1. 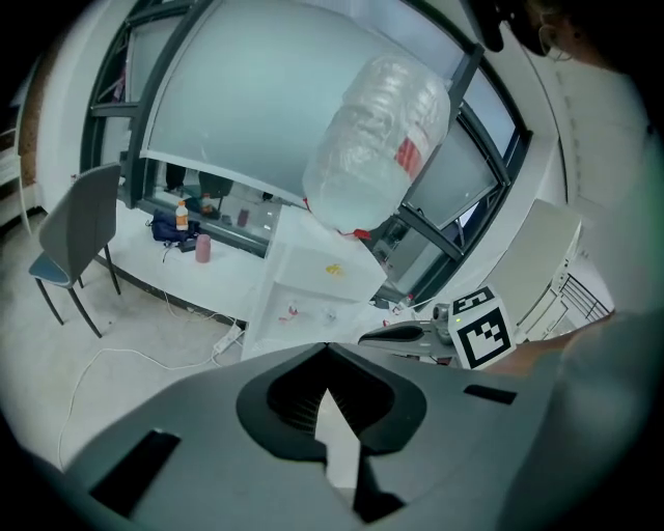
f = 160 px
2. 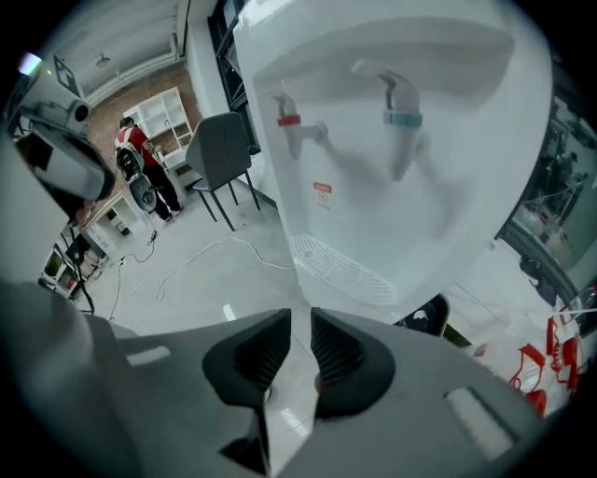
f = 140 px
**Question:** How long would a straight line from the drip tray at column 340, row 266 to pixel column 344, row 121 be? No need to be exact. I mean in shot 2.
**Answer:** 9 inches

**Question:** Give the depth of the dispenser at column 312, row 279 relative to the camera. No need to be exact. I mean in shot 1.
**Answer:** 14 inches

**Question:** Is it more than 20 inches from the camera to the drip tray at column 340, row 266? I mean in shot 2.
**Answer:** no

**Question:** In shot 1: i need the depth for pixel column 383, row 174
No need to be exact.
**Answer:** 12 inches

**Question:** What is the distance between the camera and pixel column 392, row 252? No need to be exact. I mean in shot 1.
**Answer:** 57 inches

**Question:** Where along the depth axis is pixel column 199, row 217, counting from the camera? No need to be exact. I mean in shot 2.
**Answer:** 58 inches

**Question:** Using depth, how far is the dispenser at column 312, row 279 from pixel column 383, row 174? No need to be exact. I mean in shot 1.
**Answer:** 11 inches

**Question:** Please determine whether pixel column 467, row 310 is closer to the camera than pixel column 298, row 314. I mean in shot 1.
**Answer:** yes

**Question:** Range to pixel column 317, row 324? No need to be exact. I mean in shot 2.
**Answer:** 4 inches

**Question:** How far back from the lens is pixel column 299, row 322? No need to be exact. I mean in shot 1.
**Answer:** 19 inches

